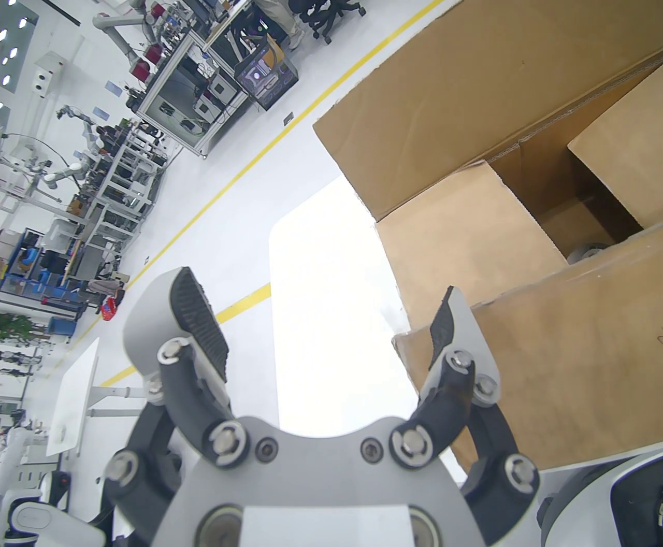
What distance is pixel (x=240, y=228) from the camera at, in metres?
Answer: 2.067
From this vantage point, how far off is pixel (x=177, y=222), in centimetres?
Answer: 308.9
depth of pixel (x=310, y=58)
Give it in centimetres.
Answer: 232.1
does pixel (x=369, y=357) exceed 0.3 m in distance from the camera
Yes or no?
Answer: Yes
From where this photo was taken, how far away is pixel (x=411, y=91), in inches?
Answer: 8.4
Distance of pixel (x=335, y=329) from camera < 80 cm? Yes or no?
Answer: Yes
